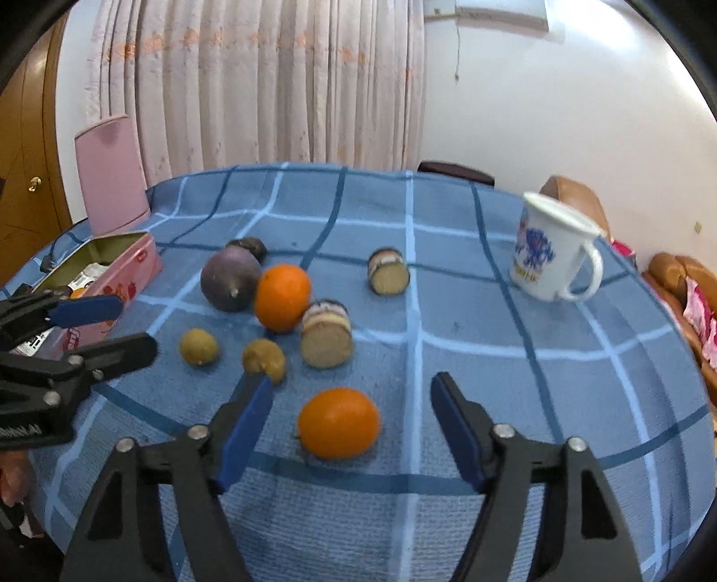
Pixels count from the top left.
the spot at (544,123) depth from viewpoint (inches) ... 56.8
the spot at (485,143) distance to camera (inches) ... 74.1
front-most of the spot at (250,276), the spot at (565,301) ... spot at (250,276)
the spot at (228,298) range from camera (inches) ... 7.5
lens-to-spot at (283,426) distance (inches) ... 5.5
